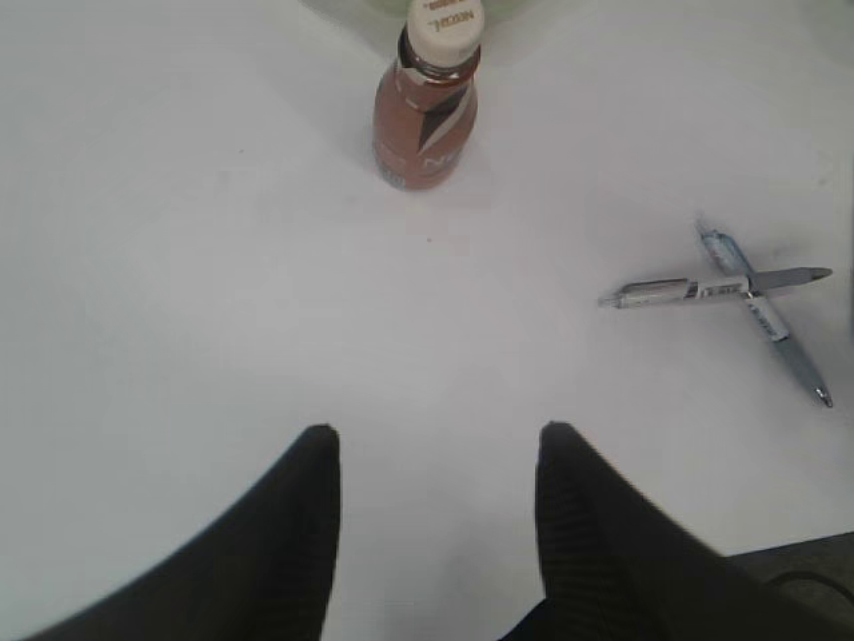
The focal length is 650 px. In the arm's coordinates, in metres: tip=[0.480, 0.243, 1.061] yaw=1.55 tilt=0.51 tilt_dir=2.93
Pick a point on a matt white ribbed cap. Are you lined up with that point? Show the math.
Matt white ribbed cap: pixel (443, 27)
Spot straight below the gripper: (382, 409)
Error right in the image ≈ 0.017 m
Error up in the image ≈ 0.163 m
Image right, in the arm's axes = (cos(yaw), sin(yaw)) = (cos(1.55), sin(1.55)) = (0.021, 1.000)
Image up, in the arm's axes = (-sin(yaw), cos(yaw)) = (-1.000, 0.021)
Move = error right × image right + error up × image up = 0.017 × (0.021, 1.000) + 0.163 × (-1.000, 0.021) = (-0.163, 0.020) m
Target = tip + move = (0.480, 0.243) + (-0.163, 0.020) = (0.317, 0.263) m
Length of the move = √((-0.163)² + 0.020²) = 0.164 m
Lined up (within 0.02 m)? 0.164 ≥ 0.02, so no
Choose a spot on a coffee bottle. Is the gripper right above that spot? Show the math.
Coffee bottle: pixel (424, 107)
Spot straight below the gripper: (382, 409)
Error right in the image ≈ 0.014 m
Error up in the image ≈ 0.150 m
Image right, in the arm's axes = (cos(yaw), sin(yaw)) = (cos(1.55), sin(1.55)) = (0.021, 1.000)
Image up, in the arm's axes = (-sin(yaw), cos(yaw)) = (-1.000, 0.021)
Move = error right × image right + error up × image up = 0.014 × (0.021, 1.000) + 0.150 × (-1.000, 0.021) = (-0.150, 0.017) m
Target = tip + move = (0.480, 0.243) + (-0.150, 0.017) = (0.330, 0.260) m
Length of the move = √((-0.150)² + 0.017²) = 0.151 m
Lined up (within 0.02 m)? 0.151 ≥ 0.02, so no
